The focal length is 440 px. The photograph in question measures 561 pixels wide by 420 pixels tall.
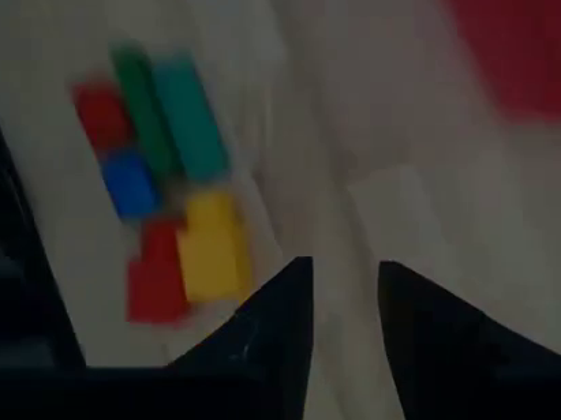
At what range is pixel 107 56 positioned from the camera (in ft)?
0.922

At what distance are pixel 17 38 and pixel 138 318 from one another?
0.196 meters

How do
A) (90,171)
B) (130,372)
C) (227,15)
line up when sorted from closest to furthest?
(130,372)
(227,15)
(90,171)

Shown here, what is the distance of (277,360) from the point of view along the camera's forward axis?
0.199ft

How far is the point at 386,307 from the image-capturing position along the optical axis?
0.096 m

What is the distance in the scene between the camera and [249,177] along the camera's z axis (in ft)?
0.886

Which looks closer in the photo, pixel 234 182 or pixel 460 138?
pixel 460 138

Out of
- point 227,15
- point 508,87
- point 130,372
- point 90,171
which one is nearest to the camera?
point 130,372

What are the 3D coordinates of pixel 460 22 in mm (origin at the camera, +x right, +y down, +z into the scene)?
(102, -106, 240)

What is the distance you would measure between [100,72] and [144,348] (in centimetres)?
17.7

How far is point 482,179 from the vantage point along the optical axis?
24.5cm

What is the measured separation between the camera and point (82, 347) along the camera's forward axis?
0.300 meters

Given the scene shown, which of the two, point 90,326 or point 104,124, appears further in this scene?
point 90,326

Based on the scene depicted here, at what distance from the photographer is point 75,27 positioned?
284mm

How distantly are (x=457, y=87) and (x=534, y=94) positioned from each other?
41 mm

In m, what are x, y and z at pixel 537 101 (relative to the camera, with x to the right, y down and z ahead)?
(0.142, -0.060, 0.234)

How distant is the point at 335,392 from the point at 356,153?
0.145m

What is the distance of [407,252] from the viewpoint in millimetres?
256

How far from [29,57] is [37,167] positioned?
0.070m

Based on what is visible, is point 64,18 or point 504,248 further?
point 64,18

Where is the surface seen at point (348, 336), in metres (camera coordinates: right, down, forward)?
(0.041, 0.076, 0.266)

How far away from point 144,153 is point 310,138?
3.75 inches

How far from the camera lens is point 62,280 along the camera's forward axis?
0.980 ft
